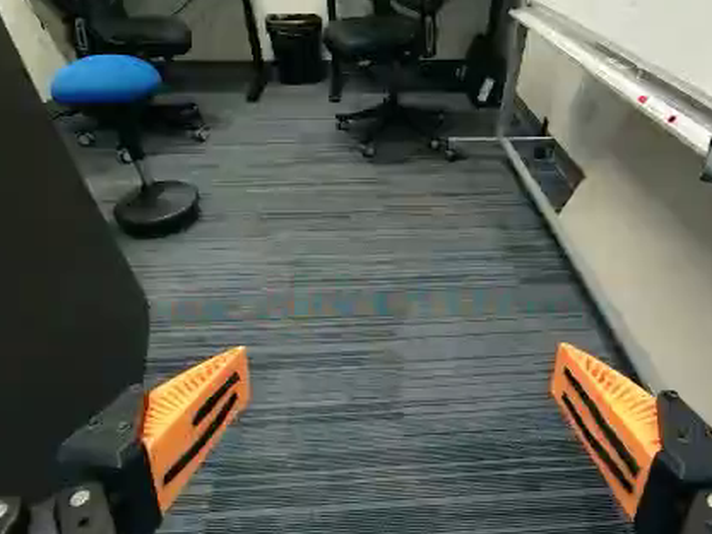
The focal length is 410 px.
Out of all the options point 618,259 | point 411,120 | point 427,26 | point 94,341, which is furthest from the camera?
point 411,120

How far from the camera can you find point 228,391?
179 millimetres

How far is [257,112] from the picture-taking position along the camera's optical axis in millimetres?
2599

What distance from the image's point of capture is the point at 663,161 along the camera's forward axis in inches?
40.86

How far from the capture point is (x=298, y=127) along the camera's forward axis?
2.407 metres

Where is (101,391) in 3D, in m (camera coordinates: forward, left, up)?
(0.903, 0.532, -0.260)

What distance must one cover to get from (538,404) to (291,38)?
9.030ft

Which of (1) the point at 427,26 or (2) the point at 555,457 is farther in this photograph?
(1) the point at 427,26

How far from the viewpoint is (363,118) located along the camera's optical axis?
233.3cm

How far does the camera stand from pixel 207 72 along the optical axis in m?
3.200

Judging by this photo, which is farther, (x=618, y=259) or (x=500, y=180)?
(x=500, y=180)

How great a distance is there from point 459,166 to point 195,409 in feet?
6.578

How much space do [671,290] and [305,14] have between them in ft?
9.428

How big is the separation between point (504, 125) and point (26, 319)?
1937 millimetres

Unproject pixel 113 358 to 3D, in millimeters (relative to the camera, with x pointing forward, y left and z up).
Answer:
(995, 559, -212)

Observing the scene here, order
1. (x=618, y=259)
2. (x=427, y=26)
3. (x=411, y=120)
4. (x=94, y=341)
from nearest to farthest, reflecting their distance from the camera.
(x=94, y=341)
(x=618, y=259)
(x=427, y=26)
(x=411, y=120)

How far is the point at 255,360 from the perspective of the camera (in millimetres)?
1212

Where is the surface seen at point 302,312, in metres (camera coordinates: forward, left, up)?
(1.326, 0.169, -0.143)

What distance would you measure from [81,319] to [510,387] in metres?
1.023

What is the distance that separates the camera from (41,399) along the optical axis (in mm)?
678

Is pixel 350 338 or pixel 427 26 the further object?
pixel 427 26

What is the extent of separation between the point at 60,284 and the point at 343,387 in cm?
66.8

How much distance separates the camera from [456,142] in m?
2.012
